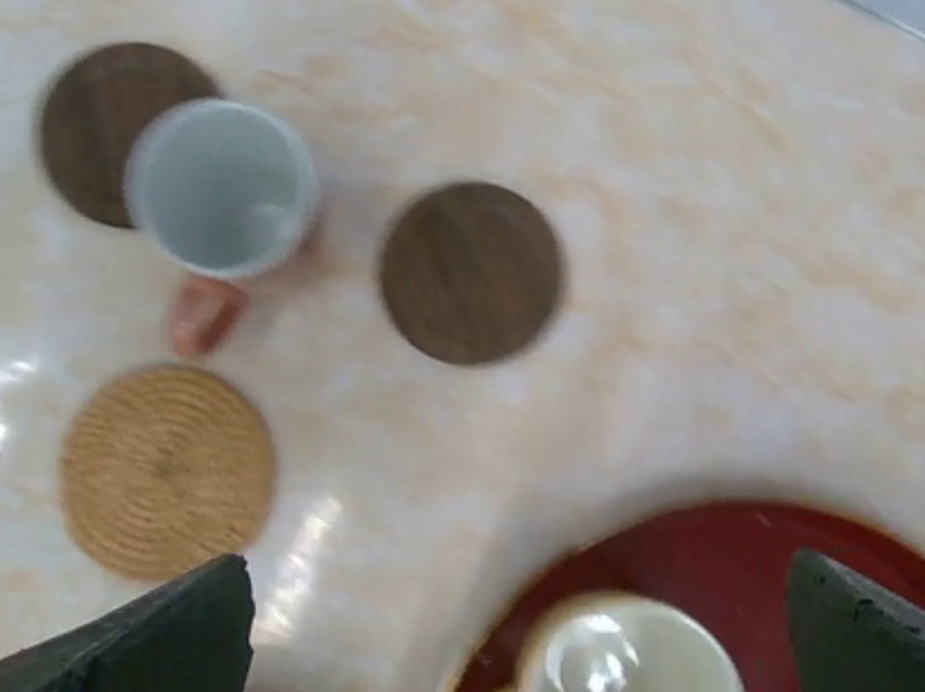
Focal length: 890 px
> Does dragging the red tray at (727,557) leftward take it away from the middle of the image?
no
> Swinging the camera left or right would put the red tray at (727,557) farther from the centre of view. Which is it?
left
